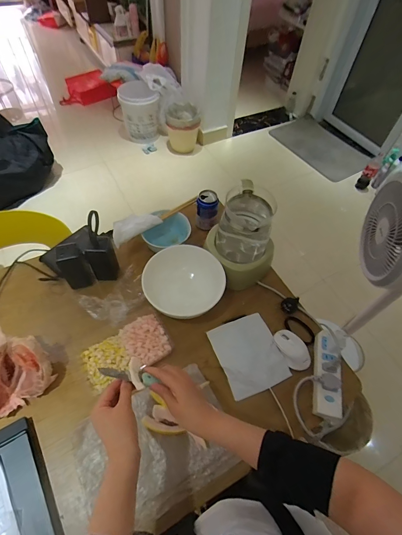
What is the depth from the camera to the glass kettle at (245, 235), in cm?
73.0
